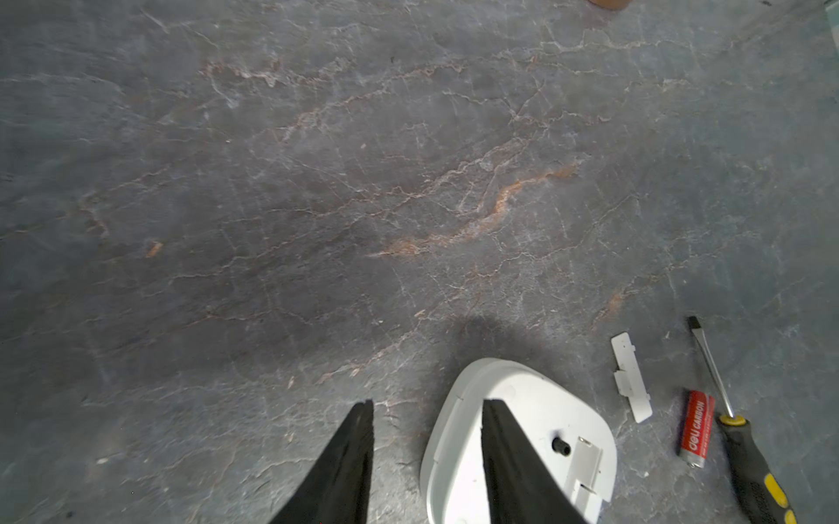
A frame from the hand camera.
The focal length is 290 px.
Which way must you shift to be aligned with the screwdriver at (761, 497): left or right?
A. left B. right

B

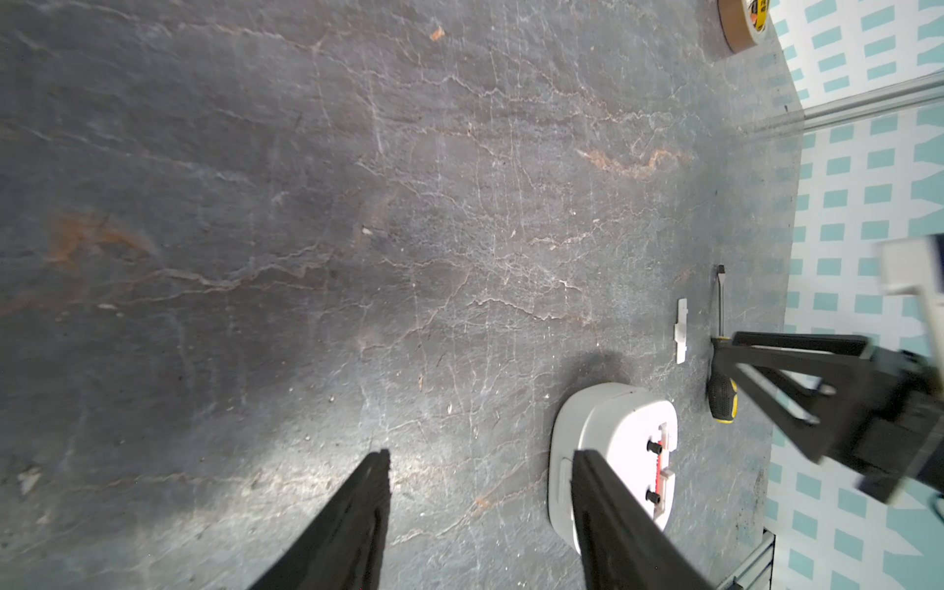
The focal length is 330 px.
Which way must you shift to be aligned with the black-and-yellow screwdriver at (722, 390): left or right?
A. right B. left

A

